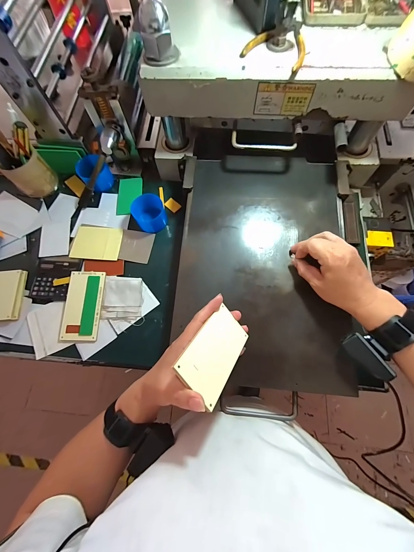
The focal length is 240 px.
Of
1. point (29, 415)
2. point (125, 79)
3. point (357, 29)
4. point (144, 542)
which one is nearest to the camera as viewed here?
point (144, 542)

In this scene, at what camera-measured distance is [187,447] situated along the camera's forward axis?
295mm

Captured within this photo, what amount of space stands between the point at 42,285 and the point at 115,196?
24.3 centimetres

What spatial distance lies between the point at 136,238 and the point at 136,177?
165 mm

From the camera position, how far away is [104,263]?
1.577ft

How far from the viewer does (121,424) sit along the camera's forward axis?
313mm

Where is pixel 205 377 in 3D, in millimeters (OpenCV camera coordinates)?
(-2, 118, 275)

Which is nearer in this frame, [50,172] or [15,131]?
[15,131]

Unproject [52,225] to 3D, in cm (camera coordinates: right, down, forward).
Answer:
(-33.1, -10.7, 50.6)

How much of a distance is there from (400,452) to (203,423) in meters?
1.352

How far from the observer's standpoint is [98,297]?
0.450m

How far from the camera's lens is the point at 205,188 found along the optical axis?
1.491ft

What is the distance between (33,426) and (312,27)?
1.965 meters

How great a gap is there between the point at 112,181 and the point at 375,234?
0.600 m

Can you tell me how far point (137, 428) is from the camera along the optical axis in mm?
320

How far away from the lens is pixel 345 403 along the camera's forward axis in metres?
1.167

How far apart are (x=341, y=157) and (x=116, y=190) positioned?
0.488 metres

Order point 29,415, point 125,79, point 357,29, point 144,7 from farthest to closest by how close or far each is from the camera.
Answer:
point 29,415, point 125,79, point 357,29, point 144,7

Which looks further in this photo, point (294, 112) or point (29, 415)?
point (29, 415)

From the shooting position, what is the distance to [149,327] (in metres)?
0.441

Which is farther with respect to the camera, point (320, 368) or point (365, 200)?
point (365, 200)

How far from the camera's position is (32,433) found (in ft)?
4.426

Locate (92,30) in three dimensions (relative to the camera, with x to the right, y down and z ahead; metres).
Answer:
(-0.297, -0.638, 0.612)
